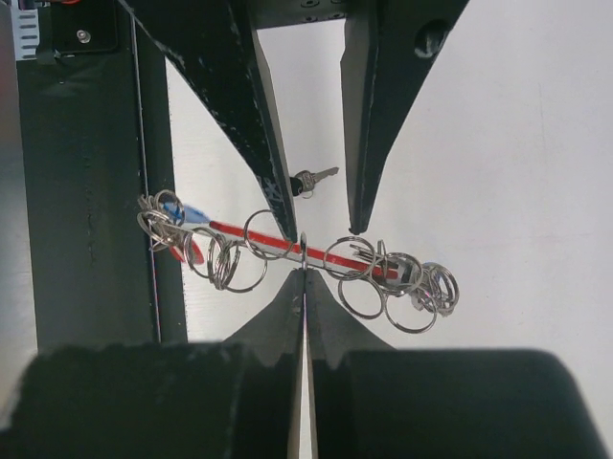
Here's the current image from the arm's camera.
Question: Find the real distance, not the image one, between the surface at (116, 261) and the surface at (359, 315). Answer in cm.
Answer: approx. 28.6 cm

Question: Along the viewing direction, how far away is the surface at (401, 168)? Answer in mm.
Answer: approx. 443 mm

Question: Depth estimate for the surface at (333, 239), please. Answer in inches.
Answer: approx. 17.2 in

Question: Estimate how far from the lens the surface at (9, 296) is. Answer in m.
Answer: approx. 0.418 m

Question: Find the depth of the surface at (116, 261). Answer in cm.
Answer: approx. 42.2 cm

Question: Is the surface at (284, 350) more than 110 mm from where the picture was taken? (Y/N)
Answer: N

